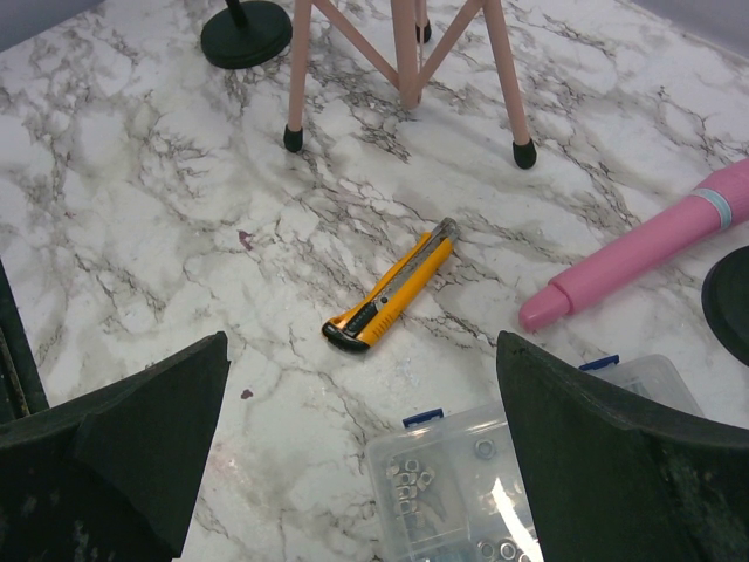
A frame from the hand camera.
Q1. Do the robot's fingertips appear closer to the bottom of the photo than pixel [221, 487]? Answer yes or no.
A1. no

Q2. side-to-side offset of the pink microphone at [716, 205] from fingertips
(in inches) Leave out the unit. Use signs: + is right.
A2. 10.2

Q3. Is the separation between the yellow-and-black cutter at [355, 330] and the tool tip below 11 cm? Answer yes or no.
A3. no

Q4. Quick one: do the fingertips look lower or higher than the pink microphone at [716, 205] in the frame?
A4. lower

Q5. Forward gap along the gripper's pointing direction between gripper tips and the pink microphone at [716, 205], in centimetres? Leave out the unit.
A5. 18.0

